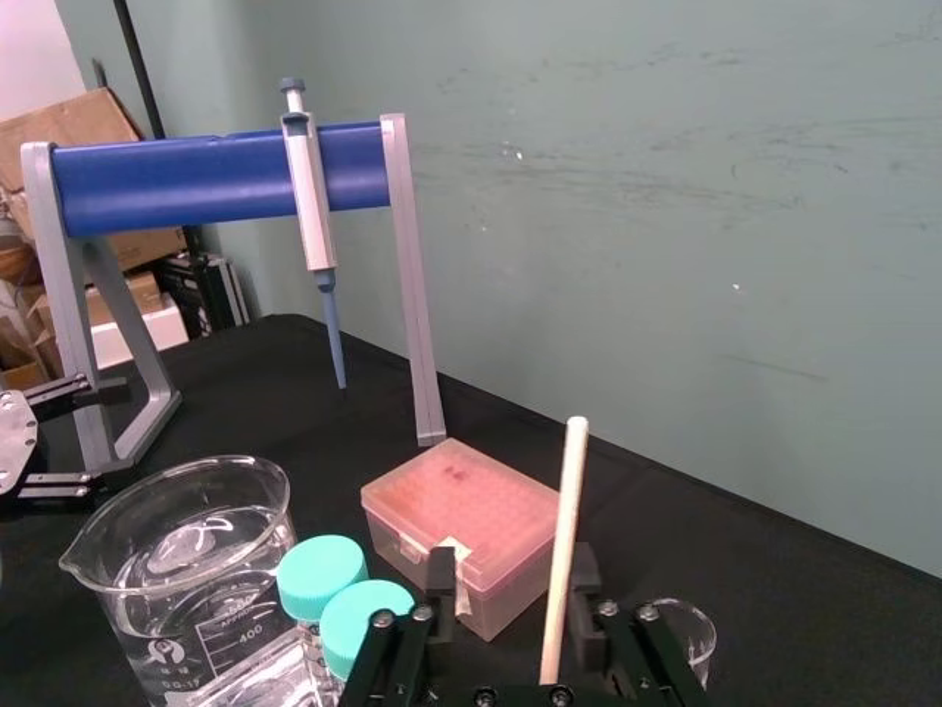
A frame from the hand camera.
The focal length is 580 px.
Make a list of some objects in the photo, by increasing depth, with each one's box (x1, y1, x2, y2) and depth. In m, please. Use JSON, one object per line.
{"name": "bottle with turquoise cap", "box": [319, 580, 414, 700], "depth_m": 0.200}
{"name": "glass beaker", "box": [59, 455, 296, 707], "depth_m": 0.277}
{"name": "small clear cup", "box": [649, 598, 717, 688], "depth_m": 0.282}
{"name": "pink pipette tip box", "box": [361, 439, 558, 641], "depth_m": 0.348}
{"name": "white pipette", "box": [281, 78, 346, 389], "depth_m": 0.437}
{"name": "blue pipette stand", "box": [21, 113, 446, 476], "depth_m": 0.452}
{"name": "cardboard box", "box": [0, 88, 185, 271], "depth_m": 1.522}
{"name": "cardboard box", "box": [26, 272, 162, 333], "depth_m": 1.632}
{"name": "cardboard box", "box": [1, 362, 47, 390], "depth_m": 1.834}

